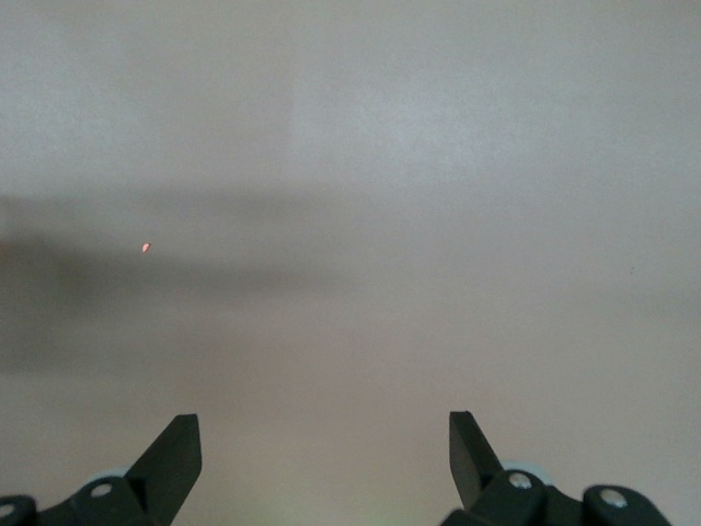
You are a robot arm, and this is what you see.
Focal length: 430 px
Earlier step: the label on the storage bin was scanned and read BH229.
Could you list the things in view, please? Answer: Two black gripper fingers, a pale surface, a tiny orange-pink speck, a tiny dark speck
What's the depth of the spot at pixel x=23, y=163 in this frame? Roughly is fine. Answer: about 518 mm
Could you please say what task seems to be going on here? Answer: The task isn't clear, but the open gripper is facing a mostly bare, pale surface.
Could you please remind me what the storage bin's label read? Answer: BH229
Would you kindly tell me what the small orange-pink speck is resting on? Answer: It appears to be on the plain, greyish surface.
